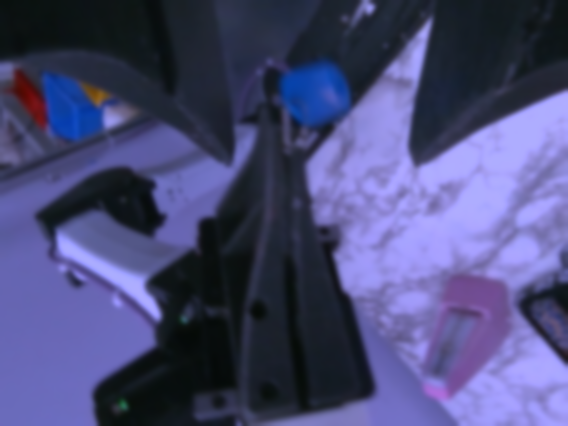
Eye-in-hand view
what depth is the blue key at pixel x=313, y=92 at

0.155 m

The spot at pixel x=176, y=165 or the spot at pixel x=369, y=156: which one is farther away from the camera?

the spot at pixel x=369, y=156

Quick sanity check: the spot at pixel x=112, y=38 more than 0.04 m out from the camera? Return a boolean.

true

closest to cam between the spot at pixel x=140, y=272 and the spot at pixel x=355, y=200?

the spot at pixel x=140, y=272

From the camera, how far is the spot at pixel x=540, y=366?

0.704 m

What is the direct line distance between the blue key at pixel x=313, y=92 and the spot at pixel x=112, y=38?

0.105 m

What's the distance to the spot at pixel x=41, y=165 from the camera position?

0.806 m

